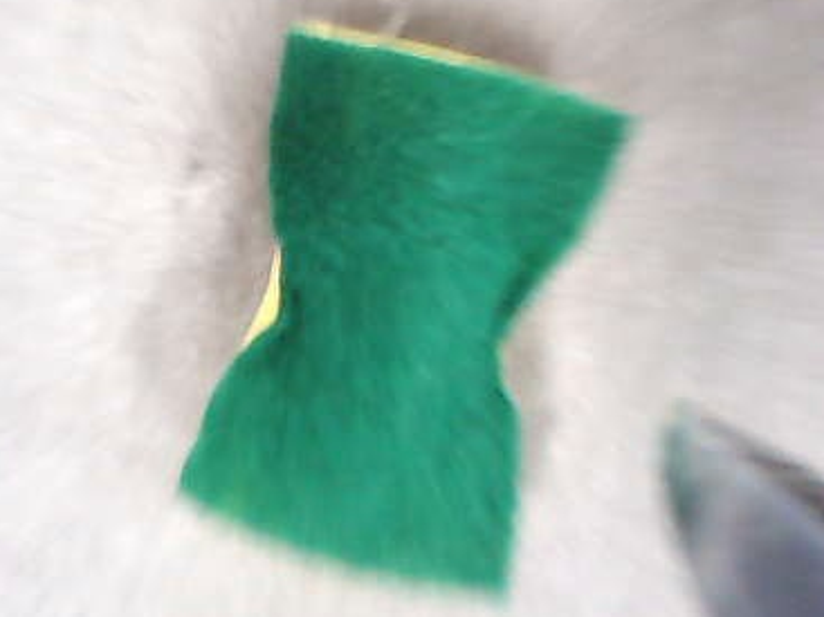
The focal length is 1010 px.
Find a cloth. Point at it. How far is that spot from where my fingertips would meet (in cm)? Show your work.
Where the fingertips would meet: pixel (322, 427), depth ≈ 13.4 cm
Cloth: pixel (407, 299), depth ≈ 18.8 cm
Ahead = object depth − fingertip depth = 18.8 − 13.4 = 5.4 cm
Right of the fingertips ≈ 1.6 cm
Down from the fingertips ≈ -1.3 cm
Total distance = √(ahead² + right² + down²) = √(5.4² + 1.6² + (-1.3)²) = 5.8 cm
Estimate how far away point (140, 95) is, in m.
0.219
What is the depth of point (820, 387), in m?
0.221
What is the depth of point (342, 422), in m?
0.191
